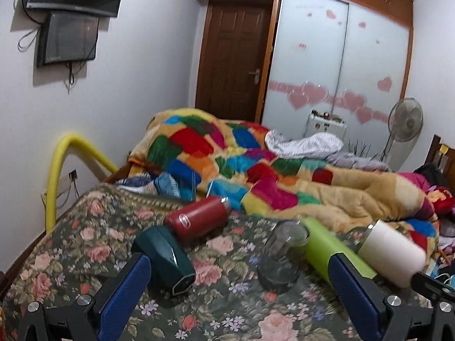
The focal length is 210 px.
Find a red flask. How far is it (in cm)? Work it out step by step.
Position in the image: (197, 219)
Edge pixels: (191, 202), (207, 233)
Apparent size = √((207 − 191)² + (233 − 202)²) = 35 px
Actual size ≈ 6.0 cm
Distance from the camera = focal length × actual size ÷ apparent size = 210 × 6.0 ÷ 35 = 36.0 cm
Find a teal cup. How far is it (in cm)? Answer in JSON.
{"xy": [166, 259], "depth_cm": 25.9}
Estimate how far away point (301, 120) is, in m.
2.064
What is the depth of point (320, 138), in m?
1.045
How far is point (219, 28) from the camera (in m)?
2.167
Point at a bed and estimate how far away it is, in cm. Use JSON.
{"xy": [204, 335], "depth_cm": 23.0}
